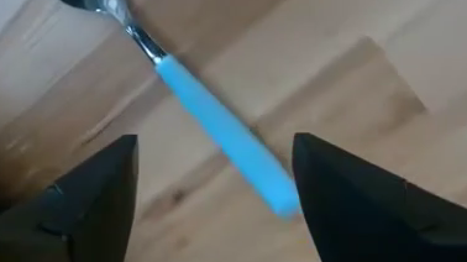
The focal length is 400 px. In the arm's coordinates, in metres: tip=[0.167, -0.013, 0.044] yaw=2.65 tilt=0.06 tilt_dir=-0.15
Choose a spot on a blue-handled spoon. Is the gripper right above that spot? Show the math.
Blue-handled spoon: at (157, 62)
Spot straight below the gripper: (216, 87)
Offset right in the picture ≈ -0.022 m
Offset up in the picture ≈ 0.011 m
Picture right, in the arm's axes = (cos(yaw), sin(yaw)) = (cos(2.65), sin(2.65)) = (-0.882, 0.472)
Picture up, in the arm's axes = (-sin(yaw), cos(yaw)) = (-0.472, -0.882)
Move = offset right · picture right + offset up · picture up = -0.022 · (-0.882, 0.472) + 0.011 · (-0.472, -0.882) = (0.014, -0.020) m
Target = tip + move = (0.167, -0.013) + (0.014, -0.020) = (0.181, -0.033) m
Distance to move = √(0.014² + (-0.020)²) = 0.024 m
Lined up (within 0.02 m)? 0.024 ≥ 0.02, so no
